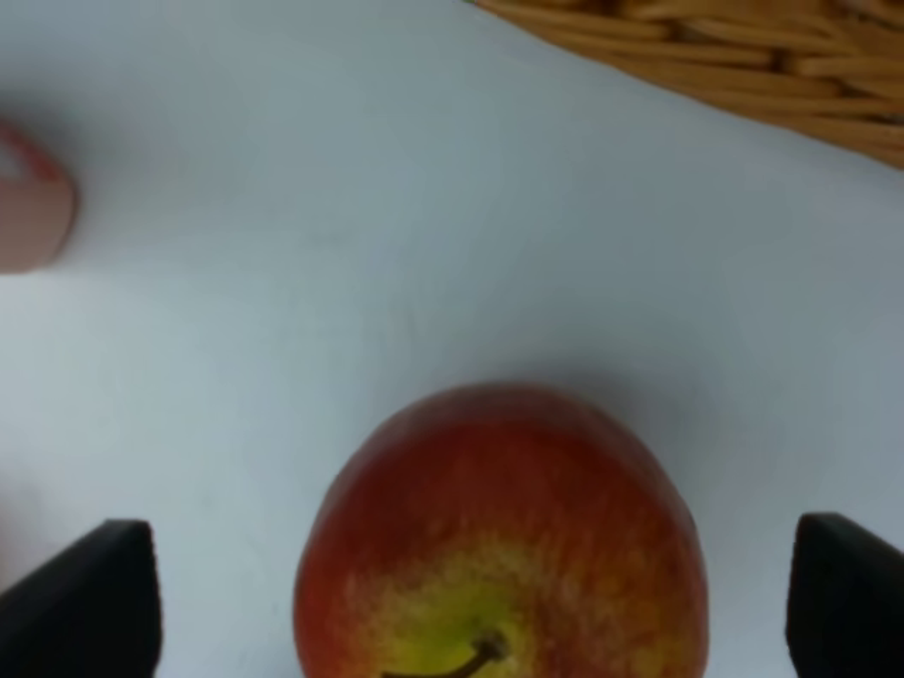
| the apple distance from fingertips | 3cm |
